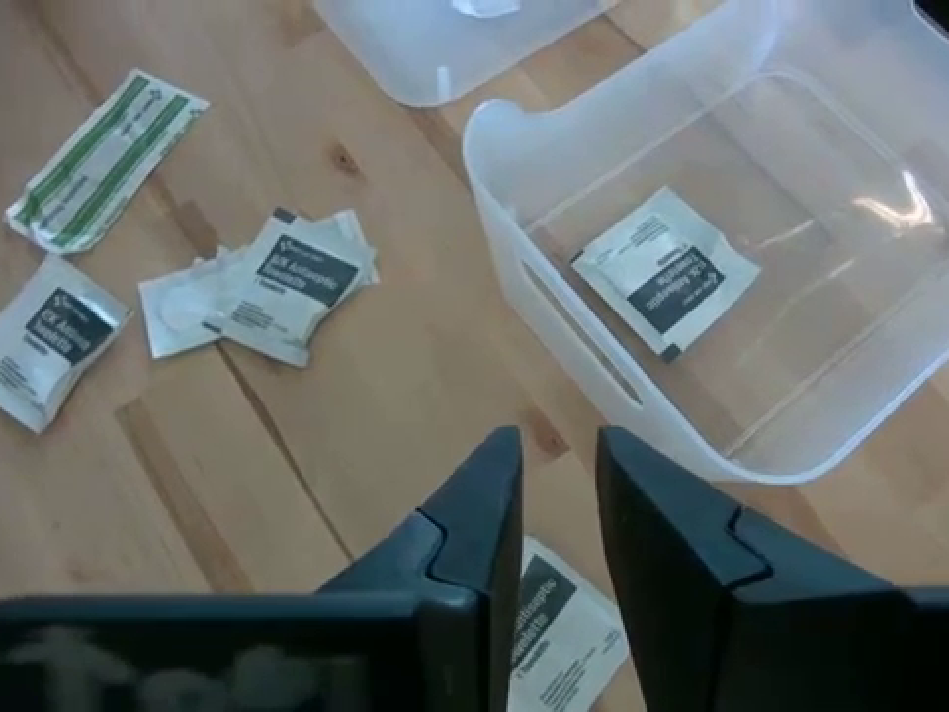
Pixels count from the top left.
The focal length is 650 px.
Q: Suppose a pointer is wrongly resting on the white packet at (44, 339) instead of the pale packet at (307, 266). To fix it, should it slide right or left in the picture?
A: Right.
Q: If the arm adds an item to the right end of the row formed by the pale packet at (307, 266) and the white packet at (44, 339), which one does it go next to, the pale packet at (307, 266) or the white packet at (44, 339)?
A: The pale packet.
